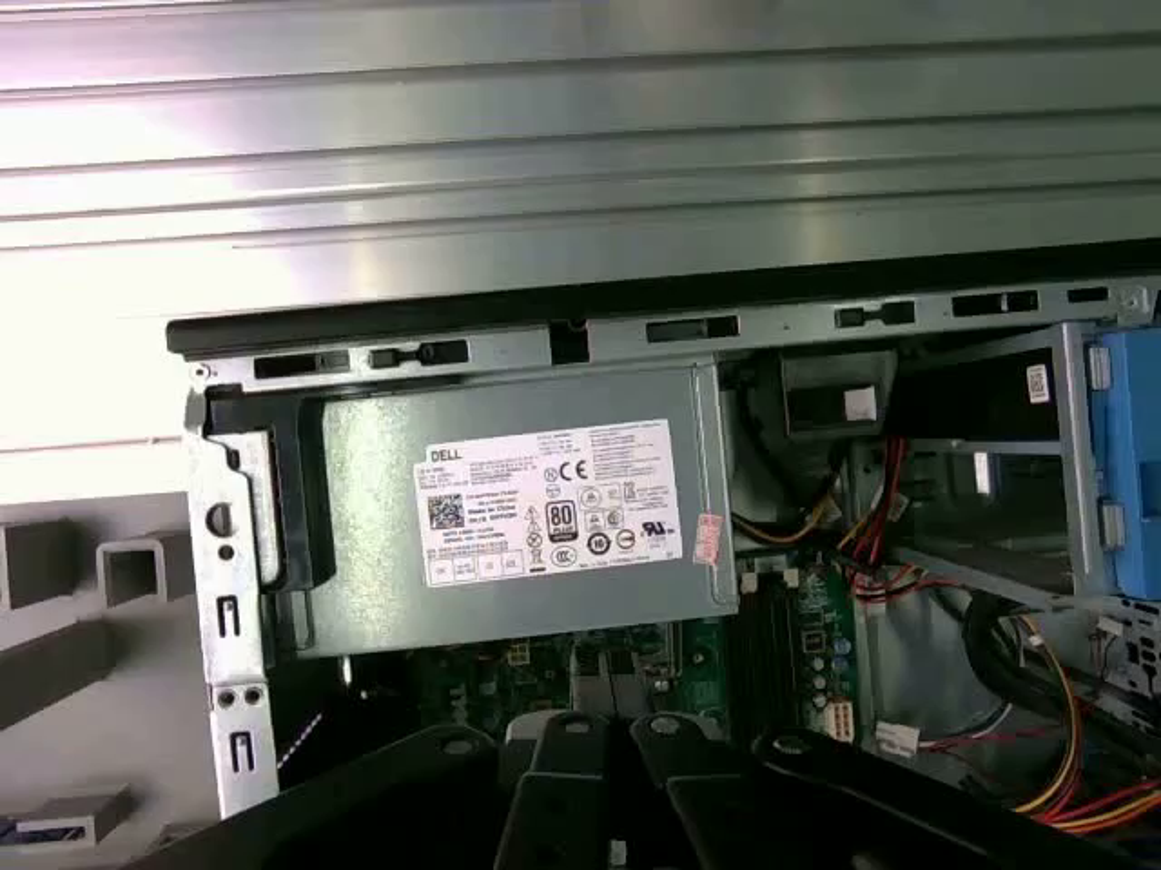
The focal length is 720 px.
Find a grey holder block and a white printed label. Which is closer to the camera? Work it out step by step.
Grey holder block: at (39, 551), depth ≈ 33.7 cm
White printed label: at (566, 499), depth ≈ 21.6 cm
Compare the depths: 21.6 < 33.7
Closer to the camera: white printed label
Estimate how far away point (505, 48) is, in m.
0.368
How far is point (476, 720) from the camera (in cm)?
35.7
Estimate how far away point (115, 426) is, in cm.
36.5
